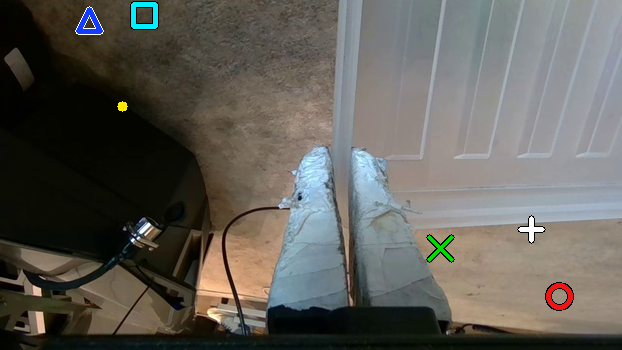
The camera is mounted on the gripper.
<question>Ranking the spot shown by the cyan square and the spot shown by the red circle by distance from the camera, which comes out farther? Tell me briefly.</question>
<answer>Probably the spot shown by the red circle.</answer>
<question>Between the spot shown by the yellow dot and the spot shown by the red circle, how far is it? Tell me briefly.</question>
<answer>1.068 m</answer>
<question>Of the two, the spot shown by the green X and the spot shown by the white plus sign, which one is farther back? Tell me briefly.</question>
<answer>That's the spot shown by the green X.</answer>
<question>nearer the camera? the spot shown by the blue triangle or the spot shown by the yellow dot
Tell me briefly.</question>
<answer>The spot shown by the blue triangle is the nearer one.</answer>
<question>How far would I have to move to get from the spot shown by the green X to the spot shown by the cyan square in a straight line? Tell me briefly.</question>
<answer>roughly 0.658 m</answer>
